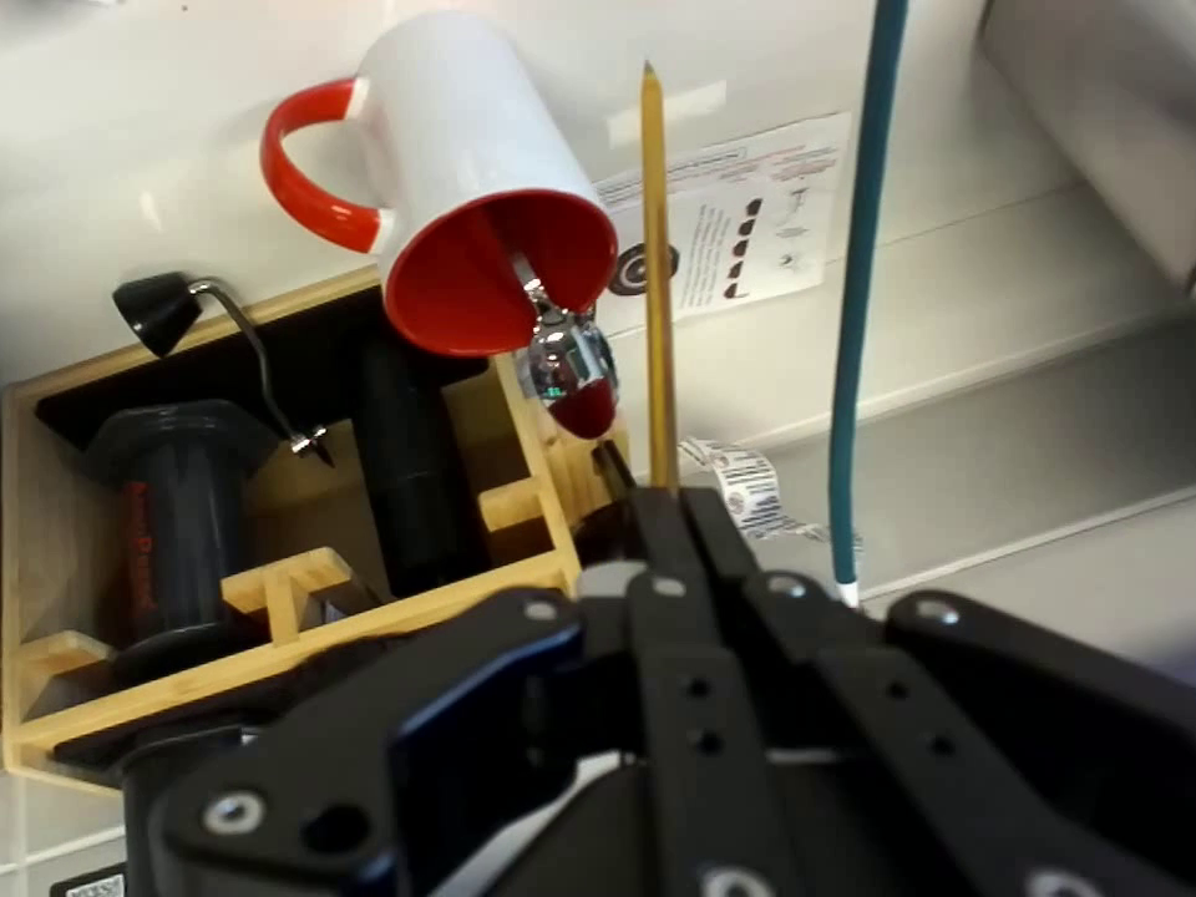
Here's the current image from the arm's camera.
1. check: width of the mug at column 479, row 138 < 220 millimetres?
Yep.
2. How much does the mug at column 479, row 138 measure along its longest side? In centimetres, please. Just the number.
12.7
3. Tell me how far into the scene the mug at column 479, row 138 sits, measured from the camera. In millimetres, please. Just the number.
323
